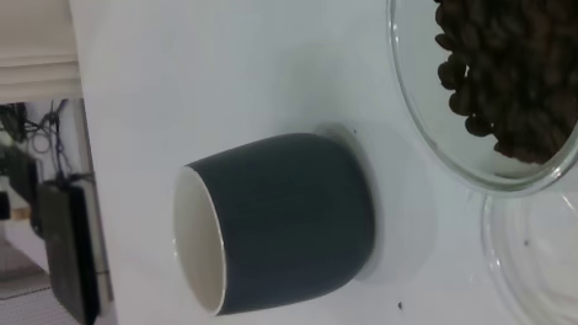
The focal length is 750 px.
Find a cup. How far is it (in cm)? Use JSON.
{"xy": [274, 214], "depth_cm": 36.6}
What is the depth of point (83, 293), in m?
1.327
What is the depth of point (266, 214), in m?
0.364
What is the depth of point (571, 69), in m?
0.198
